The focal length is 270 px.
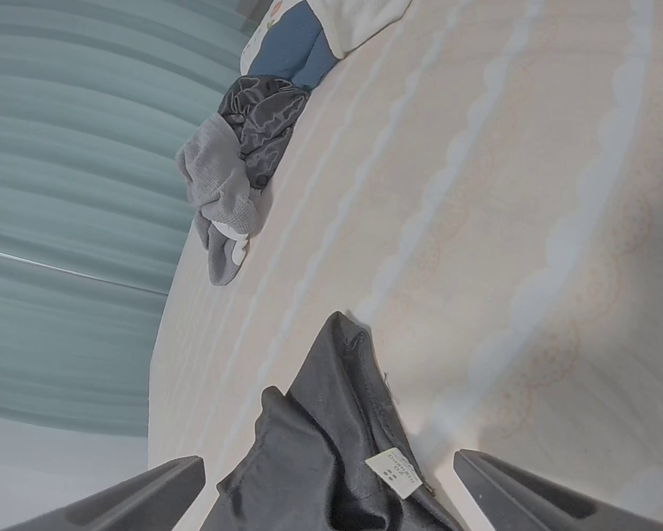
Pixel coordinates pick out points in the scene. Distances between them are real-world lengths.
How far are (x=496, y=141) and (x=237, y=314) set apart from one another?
322 millimetres

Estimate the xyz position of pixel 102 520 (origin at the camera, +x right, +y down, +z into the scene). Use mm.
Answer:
(-50, 51, 31)

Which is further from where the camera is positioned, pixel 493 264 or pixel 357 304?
pixel 357 304

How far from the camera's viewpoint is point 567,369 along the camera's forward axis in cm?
7.6

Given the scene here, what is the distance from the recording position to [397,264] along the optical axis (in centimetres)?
15.9

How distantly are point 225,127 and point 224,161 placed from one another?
0.069 metres

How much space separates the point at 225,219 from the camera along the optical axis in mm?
333

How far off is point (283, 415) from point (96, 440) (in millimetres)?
3081

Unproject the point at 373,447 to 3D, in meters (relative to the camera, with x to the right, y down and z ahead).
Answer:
(0.021, 0.086, 0.112)

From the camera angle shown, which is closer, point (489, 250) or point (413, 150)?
point (489, 250)

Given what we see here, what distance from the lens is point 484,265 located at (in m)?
0.118

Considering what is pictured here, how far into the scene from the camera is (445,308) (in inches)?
4.94

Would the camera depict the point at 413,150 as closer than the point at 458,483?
No

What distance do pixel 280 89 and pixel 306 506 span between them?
1.621ft

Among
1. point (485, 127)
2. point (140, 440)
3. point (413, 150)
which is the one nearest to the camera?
point (485, 127)

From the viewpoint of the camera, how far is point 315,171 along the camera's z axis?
0.286 meters

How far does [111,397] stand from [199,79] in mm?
2415

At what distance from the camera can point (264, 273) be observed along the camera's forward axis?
306mm

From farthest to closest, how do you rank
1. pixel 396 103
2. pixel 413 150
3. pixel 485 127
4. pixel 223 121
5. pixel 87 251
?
1. pixel 87 251
2. pixel 223 121
3. pixel 396 103
4. pixel 413 150
5. pixel 485 127

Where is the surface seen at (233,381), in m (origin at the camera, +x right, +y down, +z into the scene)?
(-0.116, 0.133, 0.292)

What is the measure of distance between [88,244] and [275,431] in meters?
1.796

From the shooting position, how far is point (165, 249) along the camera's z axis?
150.7 cm

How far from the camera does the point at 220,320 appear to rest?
0.394m
